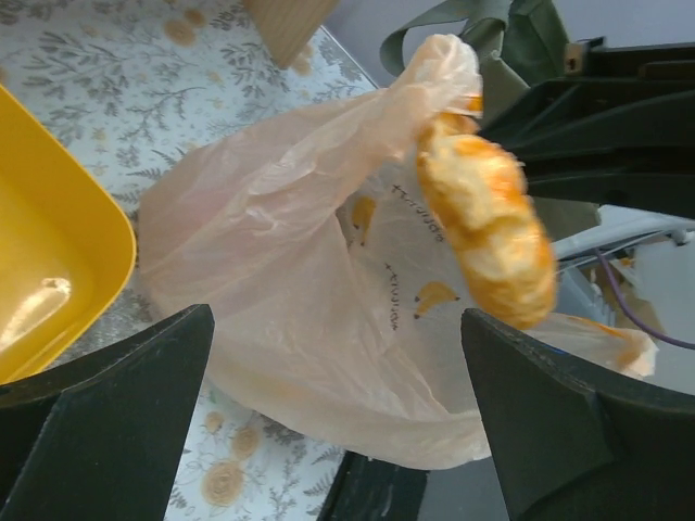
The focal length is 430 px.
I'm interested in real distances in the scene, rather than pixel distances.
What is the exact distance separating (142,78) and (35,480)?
517mm

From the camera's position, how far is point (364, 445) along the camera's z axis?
346mm

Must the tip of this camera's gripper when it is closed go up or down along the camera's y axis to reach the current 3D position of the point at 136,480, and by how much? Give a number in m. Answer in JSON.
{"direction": "down", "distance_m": 0.031}

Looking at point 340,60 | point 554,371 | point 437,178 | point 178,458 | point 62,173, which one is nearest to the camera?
point 554,371

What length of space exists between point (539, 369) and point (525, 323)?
4.20 inches

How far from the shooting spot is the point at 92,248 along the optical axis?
1.168 feet

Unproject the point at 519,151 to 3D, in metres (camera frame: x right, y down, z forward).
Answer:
(0.084, -0.052, 0.196)

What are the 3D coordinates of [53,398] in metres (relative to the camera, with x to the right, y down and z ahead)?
(-0.047, 0.022, 0.069)

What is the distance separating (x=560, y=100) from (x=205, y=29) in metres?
0.509

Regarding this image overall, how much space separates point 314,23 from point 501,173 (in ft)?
1.580

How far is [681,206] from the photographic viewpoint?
17.7 cm

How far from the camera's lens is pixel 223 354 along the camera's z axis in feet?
1.171

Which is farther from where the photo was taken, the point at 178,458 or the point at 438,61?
the point at 438,61

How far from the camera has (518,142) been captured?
20.2 cm

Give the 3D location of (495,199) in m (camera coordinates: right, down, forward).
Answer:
(0.062, -0.026, 0.167)

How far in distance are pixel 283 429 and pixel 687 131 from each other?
42.0cm

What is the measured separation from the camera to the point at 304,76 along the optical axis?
646 mm

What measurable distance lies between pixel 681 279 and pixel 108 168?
9.726ft

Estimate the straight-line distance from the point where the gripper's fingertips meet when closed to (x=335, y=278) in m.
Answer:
0.173

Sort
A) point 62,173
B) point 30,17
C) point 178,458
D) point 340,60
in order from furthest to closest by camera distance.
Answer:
1. point 340,60
2. point 30,17
3. point 62,173
4. point 178,458

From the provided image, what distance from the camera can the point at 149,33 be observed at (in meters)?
0.507

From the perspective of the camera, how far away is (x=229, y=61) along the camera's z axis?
0.568 m

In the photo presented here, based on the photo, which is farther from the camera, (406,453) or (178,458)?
(406,453)

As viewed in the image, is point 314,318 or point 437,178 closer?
point 437,178

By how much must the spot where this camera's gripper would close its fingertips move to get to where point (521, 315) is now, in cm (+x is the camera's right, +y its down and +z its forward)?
(8.1, 0.4, 3.6)

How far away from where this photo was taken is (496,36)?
355mm

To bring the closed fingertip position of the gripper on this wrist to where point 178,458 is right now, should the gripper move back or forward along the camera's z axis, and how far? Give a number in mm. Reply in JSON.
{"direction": "back", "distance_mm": 28}
